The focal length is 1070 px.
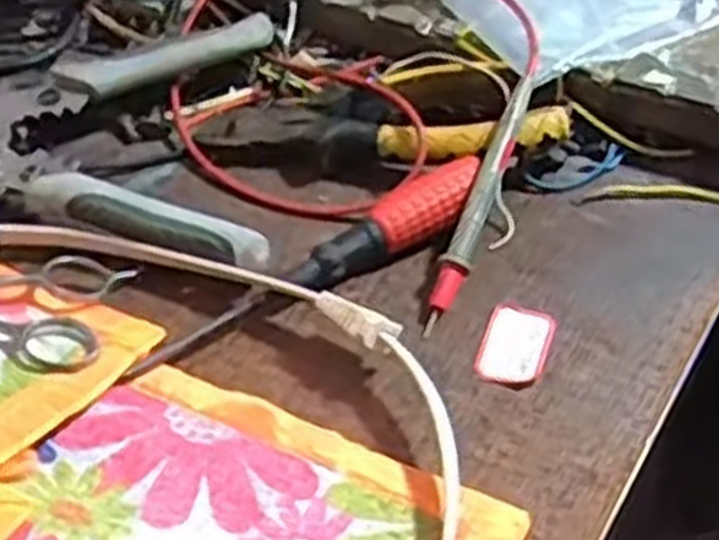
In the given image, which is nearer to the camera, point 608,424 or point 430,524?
point 430,524

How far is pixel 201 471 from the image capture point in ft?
1.172

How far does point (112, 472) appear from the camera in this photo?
35.5cm

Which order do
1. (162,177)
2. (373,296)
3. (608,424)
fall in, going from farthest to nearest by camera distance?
(162,177)
(373,296)
(608,424)

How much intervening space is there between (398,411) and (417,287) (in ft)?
0.204

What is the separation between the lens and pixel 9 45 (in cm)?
54.6

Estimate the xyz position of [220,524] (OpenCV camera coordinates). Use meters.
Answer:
(-0.044, 0.082, 0.342)

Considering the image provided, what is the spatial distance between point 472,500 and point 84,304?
6.59 inches

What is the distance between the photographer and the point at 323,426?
14.63 inches

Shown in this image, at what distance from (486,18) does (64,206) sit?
0.685 feet

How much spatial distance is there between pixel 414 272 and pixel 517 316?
47 millimetres

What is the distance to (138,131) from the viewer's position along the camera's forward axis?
0.489m

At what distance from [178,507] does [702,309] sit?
212 millimetres

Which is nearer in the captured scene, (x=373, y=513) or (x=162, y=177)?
(x=373, y=513)

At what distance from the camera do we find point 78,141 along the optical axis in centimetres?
48.8

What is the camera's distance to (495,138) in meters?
0.439

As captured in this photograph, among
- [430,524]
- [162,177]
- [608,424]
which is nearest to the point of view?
[430,524]

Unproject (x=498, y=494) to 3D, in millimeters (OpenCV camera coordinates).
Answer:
(47, 75, 354)

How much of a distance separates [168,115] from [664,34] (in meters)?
0.230

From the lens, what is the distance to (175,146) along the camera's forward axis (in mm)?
488

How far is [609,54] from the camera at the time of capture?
0.474 metres

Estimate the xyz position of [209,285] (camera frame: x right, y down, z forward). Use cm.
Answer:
(-5.9, 0.6, 42.2)
